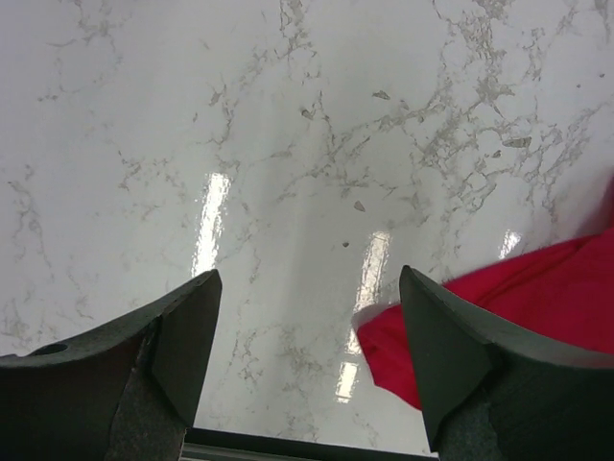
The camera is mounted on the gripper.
**Approach-axis distance from fingertips to the red cloth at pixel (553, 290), please. Report lengths in millimeters. Format: JSON**
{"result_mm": 73}

**quick check: the red cloth left or right of the tool tip
Format: JSON**
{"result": "right"}

